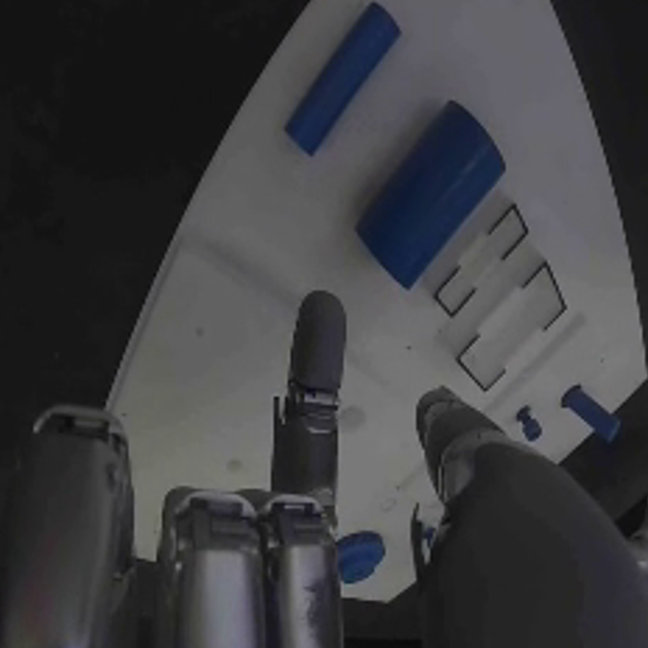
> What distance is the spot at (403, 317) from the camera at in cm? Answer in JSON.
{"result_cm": 20.7}
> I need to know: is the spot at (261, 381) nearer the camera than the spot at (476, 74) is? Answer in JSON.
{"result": false}
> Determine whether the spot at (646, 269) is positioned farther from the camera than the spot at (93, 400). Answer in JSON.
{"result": true}
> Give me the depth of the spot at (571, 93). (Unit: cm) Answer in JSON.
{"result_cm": 16.3}
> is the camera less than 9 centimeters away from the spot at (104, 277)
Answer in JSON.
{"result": false}
